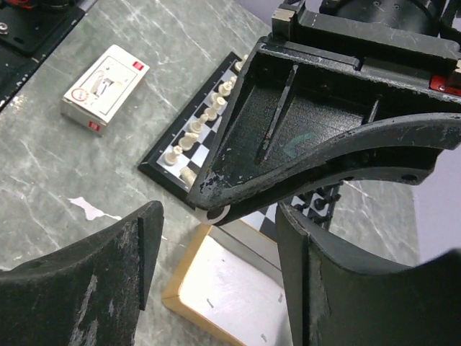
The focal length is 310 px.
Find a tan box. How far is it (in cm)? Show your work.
Position in the image: (94, 99)
Endpoints: (83, 74), (123, 102)
Size in the image = sqrt((123 - 83)^2 + (102 - 74)^2) = 49 px
Actual size: about 5.4 cm
Depth = focal length * actual size / size in the image = 310 * 5.4 / 49 = 34.2 cm
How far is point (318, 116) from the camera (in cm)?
14.5
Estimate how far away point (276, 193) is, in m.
0.159
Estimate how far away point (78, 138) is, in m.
0.360
